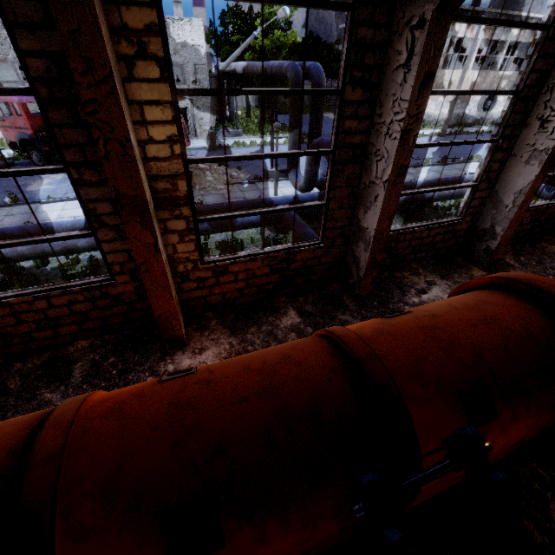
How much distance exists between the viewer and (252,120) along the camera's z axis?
101 feet

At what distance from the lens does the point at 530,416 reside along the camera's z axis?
324 centimetres

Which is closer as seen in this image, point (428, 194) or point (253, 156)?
point (253, 156)

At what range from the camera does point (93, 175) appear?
4250 mm

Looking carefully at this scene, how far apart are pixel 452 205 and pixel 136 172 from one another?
14149 millimetres

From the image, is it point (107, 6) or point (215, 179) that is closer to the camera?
point (107, 6)

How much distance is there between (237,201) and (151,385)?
8.00m

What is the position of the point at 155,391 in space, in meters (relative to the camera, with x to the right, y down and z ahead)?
(-1.24, 1.16, 2.82)

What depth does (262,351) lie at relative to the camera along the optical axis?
3.43m

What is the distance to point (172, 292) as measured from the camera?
5008mm

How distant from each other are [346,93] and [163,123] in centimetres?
312

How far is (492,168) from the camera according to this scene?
7.13 metres

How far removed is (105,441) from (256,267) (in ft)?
14.5

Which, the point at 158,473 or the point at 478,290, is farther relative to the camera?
the point at 478,290

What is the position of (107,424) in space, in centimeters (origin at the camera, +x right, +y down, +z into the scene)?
(-151, 131, 247)

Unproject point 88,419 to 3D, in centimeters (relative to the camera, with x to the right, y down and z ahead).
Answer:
(-174, 130, 254)

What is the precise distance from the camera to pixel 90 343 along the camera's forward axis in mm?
5828

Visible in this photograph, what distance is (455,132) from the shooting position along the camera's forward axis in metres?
28.8

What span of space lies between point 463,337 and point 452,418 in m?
0.98

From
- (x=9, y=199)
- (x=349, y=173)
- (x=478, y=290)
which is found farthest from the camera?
(x=9, y=199)

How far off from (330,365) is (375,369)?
459 mm

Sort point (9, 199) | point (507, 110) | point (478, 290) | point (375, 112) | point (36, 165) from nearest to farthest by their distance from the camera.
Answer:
1. point (478, 290)
2. point (375, 112)
3. point (507, 110)
4. point (9, 199)
5. point (36, 165)

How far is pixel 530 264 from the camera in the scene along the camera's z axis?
876 cm
